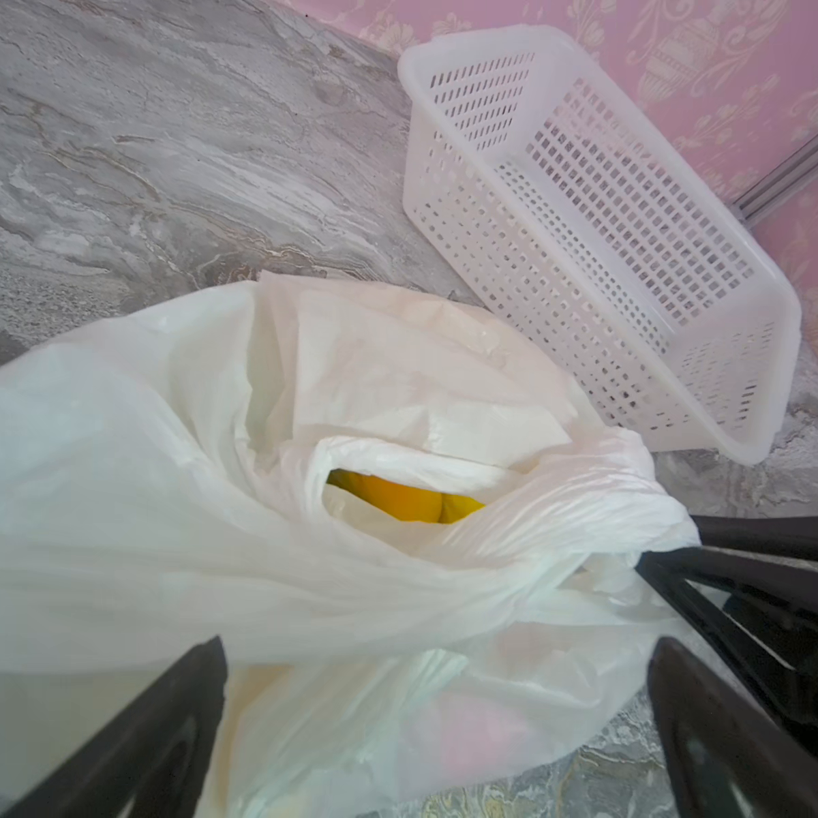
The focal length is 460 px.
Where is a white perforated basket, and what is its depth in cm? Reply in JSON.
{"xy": [594, 243], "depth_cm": 49.9}
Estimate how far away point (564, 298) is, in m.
0.31
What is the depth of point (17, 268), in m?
0.25
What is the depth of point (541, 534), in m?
0.15
